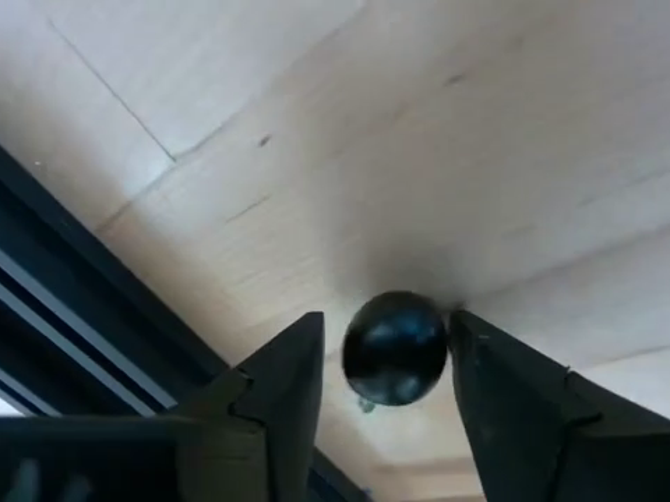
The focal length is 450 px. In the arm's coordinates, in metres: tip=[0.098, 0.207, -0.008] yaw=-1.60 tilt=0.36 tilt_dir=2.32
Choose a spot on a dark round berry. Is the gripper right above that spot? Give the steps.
Dark round berry: at (394, 350)
Spot straight below the gripper: (390, 334)
Gap right in the image ≈ 0.004 m
Gap up in the image ≈ 0.011 m (as if seen from straight overhead; perspective puts the point's pixel below the landing spot)
Image right, in the arm's axes = (cos(yaw), sin(yaw)) = (cos(-1.60), sin(-1.60)) = (-0.029, -1.000)
Image up, in the arm's axes = (-sin(yaw), cos(yaw)) = (1.000, -0.029)
Move = gap right × image right + gap up × image up = 0.004 × (-0.029, -1.000) + 0.011 × (1.000, -0.029) = (0.011, -0.004) m
Goal = tip + move = (0.098, 0.207) + (0.011, -0.004) = (0.109, 0.203) m
Length of the move = √(0.011² + (-0.004)²) = 0.012 m
Lined up (within 0.02 m)? 0.012 < 0.02, so yes
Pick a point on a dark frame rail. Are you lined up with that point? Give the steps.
Dark frame rail: at (25, 280)
Spot straight below the gripper: (390, 334)
Gap right in the image ≈ -0.084 m
Gap up in the image ≈ 0.014 m
Image right, in the arm's axes = (cos(yaw), sin(yaw)) = (cos(-1.60), sin(-1.60)) = (-0.029, -1.000)
Image up, in the arm's axes = (-sin(yaw), cos(yaw)) = (1.000, -0.029)
Move = gap right × image right + gap up × image up = -0.084 × (-0.029, -1.000) + 0.014 × (1.000, -0.029) = (0.016, 0.084) m
Goal = tip + move = (0.098, 0.207) + (0.016, 0.084) = (0.114, 0.291) m
Length of the move = √(0.016² + 0.084²) = 0.086 m
Lined up (within 0.02 m)? 0.086 ≥ 0.02, so no
